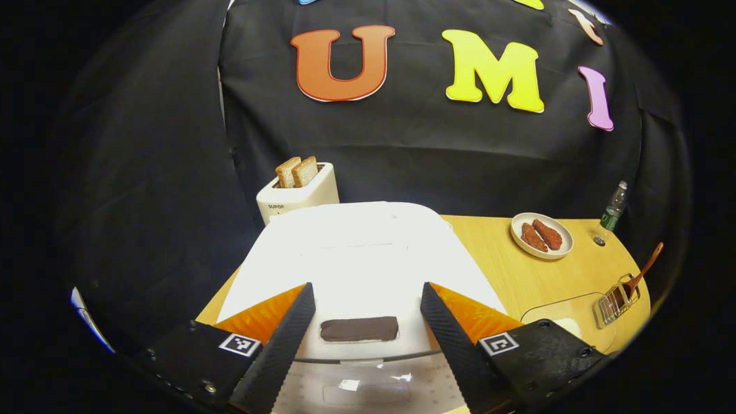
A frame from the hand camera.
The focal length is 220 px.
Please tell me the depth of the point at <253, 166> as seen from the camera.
Roughly 0.707 meters
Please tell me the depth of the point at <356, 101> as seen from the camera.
Roughly 0.582 meters
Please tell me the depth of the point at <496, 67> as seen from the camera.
Roughly 0.459 meters
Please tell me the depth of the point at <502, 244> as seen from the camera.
Roughly 0.468 meters
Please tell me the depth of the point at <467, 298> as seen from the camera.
Roughly 0.121 meters
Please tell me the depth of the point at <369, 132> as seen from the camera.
Roughly 0.626 meters
